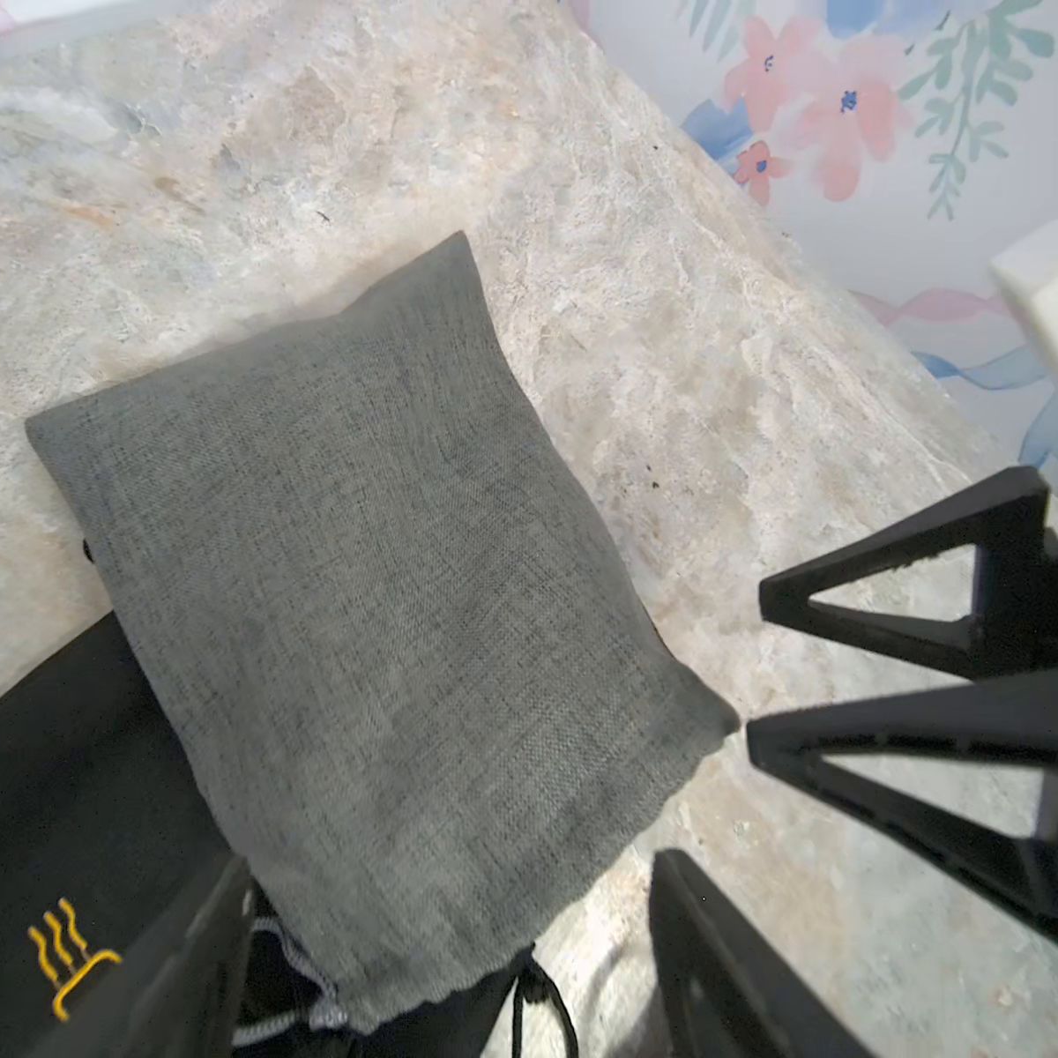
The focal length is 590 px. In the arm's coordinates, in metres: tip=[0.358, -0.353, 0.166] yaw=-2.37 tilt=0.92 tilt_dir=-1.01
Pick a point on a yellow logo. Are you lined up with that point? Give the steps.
Yellow logo: at (83, 971)
Where the gripper would land if lowered vertically: (371, 849)
Gap right in the image ≈ -0.085 m
Gap up in the image ≈ -0.033 m
Image right, in the arm's axes = (cos(yaw), sin(yaw)) = (cos(-2.37), sin(-2.37)) = (-0.717, -0.697)
Image up, in the arm's axes = (-sin(yaw), cos(yaw)) = (0.697, -0.717)
Move = gap right * image right + gap up * image up = -0.085 * (-0.717, -0.697) + (-0.033) * (0.697, -0.717) = (0.038, 0.083) m
Target = tip + move = (0.358, -0.353) + (0.038, 0.083) = (0.396, -0.270) m
Length of the move = sqrt(0.038^2 + 0.083^2) = 0.091 m
Lined up (within 0.02 m)? 0.091 >= 0.02, so no
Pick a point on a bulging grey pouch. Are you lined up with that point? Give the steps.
Bulging grey pouch: at (379, 597)
Where the gripper would land if lowered vertically: (371, 849)
Gap right in the image ≈ -0.001 m
Gap up in the image ≈ 0.076 m
Image right, in the arm's axes = (cos(yaw), sin(yaw)) = (cos(-2.37), sin(-2.37)) = (-0.717, -0.697)
Image up, in the arm's axes = (-sin(yaw), cos(yaw)) = (0.697, -0.717)
Move = gap right * image right + gap up * image up = -0.001 * (-0.717, -0.697) + 0.076 * (0.697, -0.717) = (0.054, -0.054) m
Target = tip + move = (0.358, -0.353) + (0.054, -0.054) = (0.412, -0.407) m
Length of the move = sqrt(0.054^2 + (-0.054)^2) = 0.076 m
Lined up (within 0.02 m)? 0.076 >= 0.02, so no
